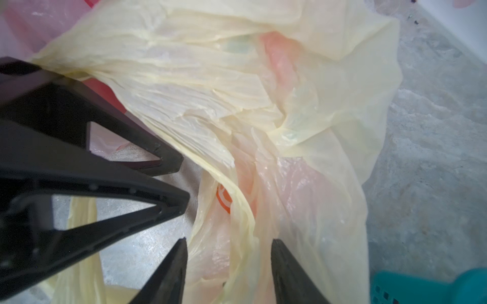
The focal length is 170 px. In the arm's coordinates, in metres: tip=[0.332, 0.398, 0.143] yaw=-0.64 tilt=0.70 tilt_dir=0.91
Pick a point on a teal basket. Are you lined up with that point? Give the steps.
Teal basket: at (386, 284)
Going straight down, the gripper lands at: (232, 219)
Offset right in the image ~ 0.169 m
Offset up in the image ~ -0.059 m
Image right, in the arm's axes = (cos(yaw), sin(yaw)) = (cos(-0.64), sin(-0.64)) = (0.802, -0.597)
Image up, in the arm's axes = (-sin(yaw), cos(yaw)) = (0.597, 0.802)
Move = offset right * image right + offset up * image up = 0.169 * (0.802, -0.597) + (-0.059) * (0.597, 0.802) = (0.100, -0.148) m
New position = tip + move = (0.332, 0.398) + (0.100, -0.148) = (0.432, 0.250) m
Distance to move = sqrt(0.100**2 + (-0.148)**2) = 0.179 m
Lined up (within 0.02 m)? 0.179 >= 0.02, so no
